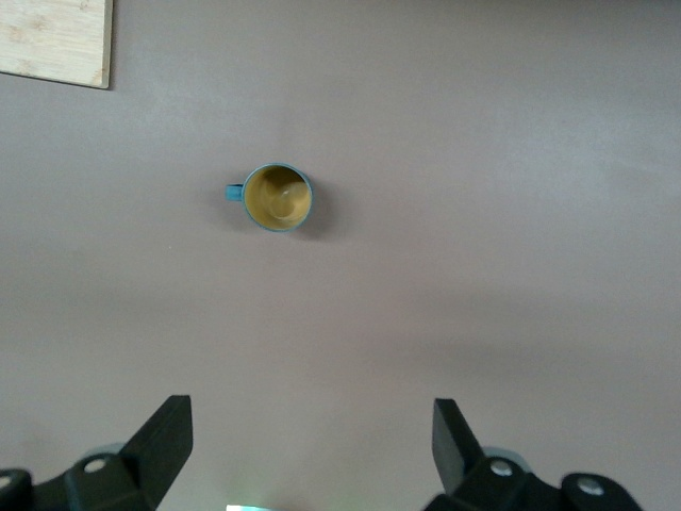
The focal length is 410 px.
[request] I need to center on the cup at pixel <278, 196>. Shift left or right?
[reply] Confirmed: left.
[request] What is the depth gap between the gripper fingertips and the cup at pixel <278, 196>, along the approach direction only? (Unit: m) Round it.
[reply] Approximately 0.42 m.
